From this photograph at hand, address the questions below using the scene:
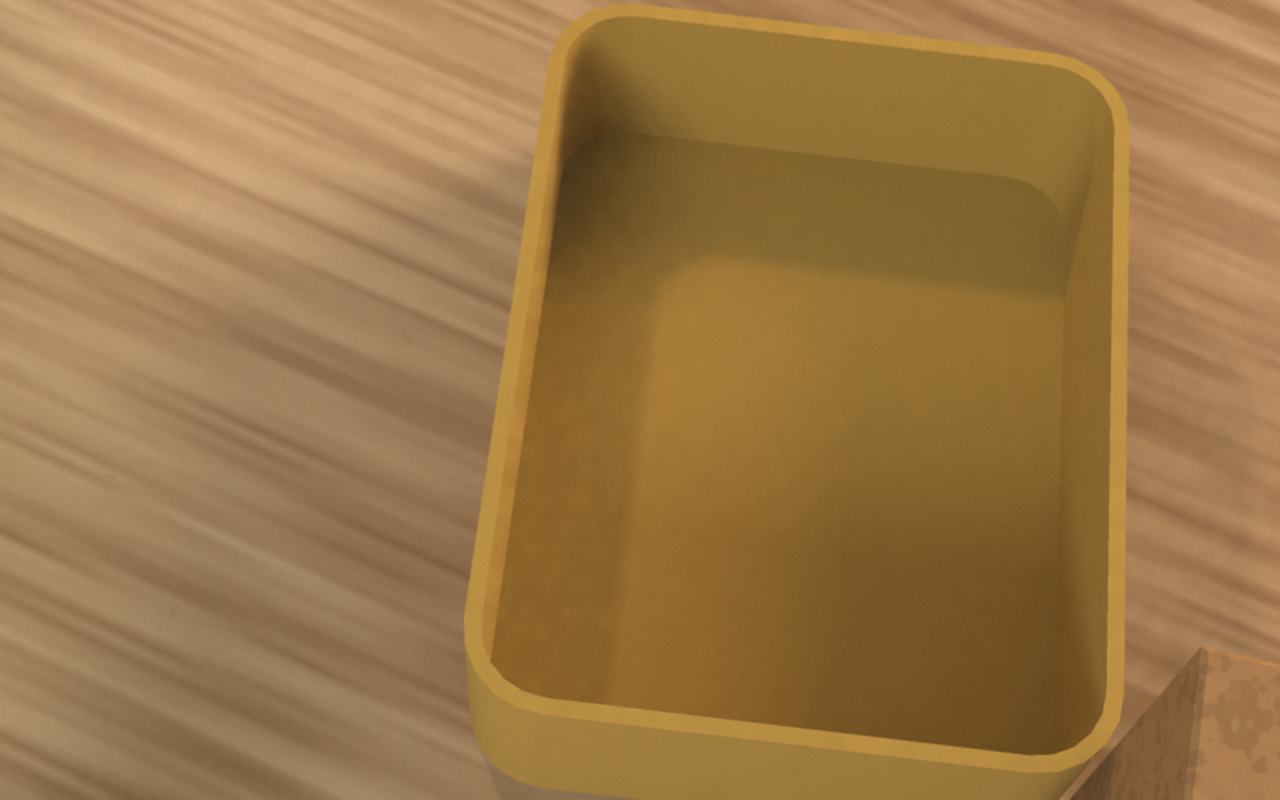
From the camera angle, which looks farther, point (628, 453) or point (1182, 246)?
point (1182, 246)

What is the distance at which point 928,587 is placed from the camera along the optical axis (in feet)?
1.09

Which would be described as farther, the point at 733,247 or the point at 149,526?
the point at 733,247

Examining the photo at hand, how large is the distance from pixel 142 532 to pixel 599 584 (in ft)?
0.23

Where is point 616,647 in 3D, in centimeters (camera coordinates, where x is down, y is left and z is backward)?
(3.8, 0.4, -32.5)

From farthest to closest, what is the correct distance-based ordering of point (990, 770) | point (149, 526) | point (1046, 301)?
point (1046, 301), point (149, 526), point (990, 770)

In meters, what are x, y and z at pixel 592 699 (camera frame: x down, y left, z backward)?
(0.045, 0.007, -0.321)

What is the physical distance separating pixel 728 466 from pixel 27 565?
0.11 meters

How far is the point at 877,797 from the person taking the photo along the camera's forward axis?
0.30 metres

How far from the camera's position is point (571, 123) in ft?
1.16

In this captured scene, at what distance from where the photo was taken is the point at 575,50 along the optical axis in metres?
0.34

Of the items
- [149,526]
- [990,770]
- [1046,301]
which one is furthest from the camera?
[1046,301]

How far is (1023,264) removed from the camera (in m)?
0.36

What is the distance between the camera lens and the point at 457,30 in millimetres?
376

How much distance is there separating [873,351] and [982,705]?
0.06 metres

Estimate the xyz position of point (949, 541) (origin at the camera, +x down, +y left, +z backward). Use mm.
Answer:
(22, -48, -335)

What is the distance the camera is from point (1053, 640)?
328mm

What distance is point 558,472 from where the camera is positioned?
1.104 feet

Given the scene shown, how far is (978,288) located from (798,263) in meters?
0.03

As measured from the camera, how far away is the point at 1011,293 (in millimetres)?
354

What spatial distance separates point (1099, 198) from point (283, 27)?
144 millimetres

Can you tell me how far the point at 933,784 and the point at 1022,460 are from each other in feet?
0.22
